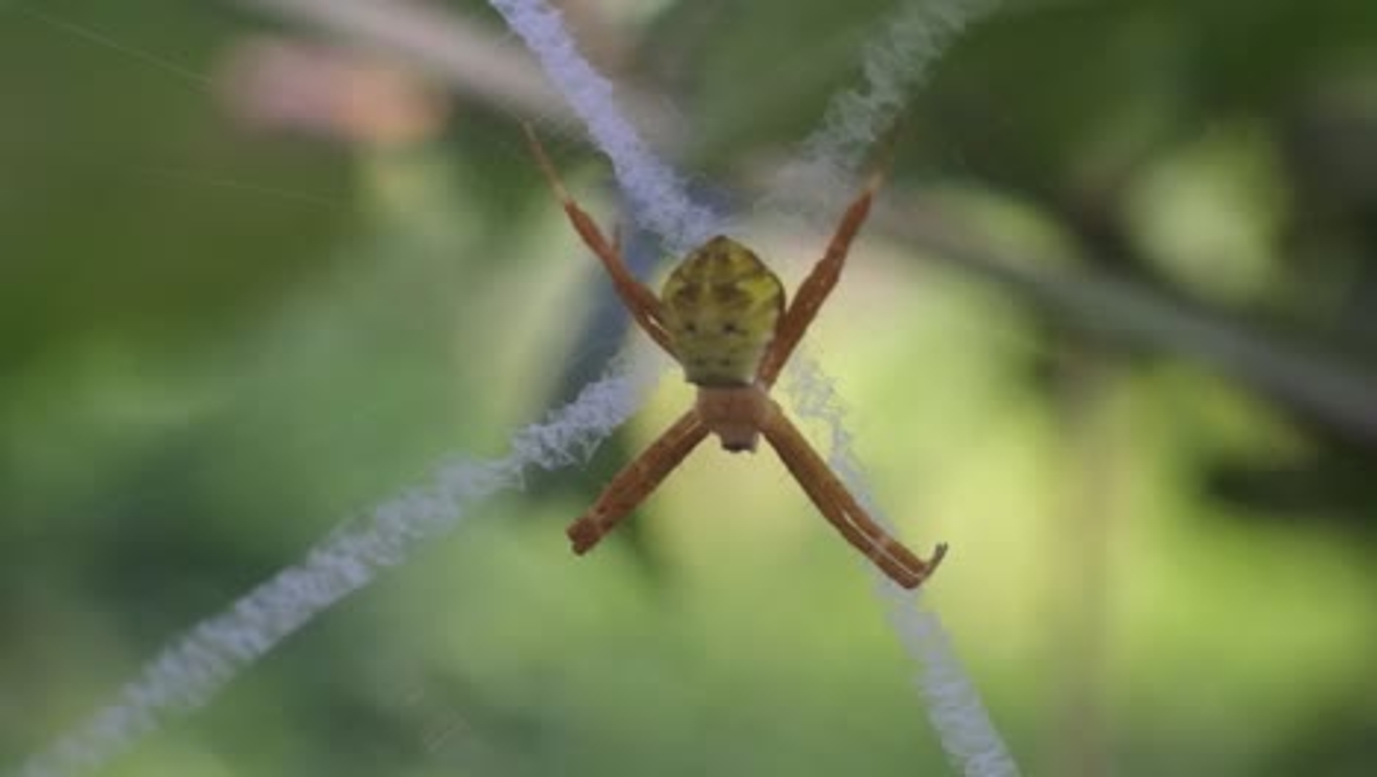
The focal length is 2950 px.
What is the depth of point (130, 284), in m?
0.181
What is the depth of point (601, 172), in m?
0.150
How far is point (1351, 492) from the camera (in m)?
0.174
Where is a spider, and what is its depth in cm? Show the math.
Location: (734, 375)
Endpoints: (528, 128), (904, 587)
Size in the image = √((904 - 528)² + (587 - 128)²) = 593 px
Physical size ≈ 2.8 cm
Depth = focal length · physical size / size in the image = 2950 · 2.8 / 593 = 13.9 cm
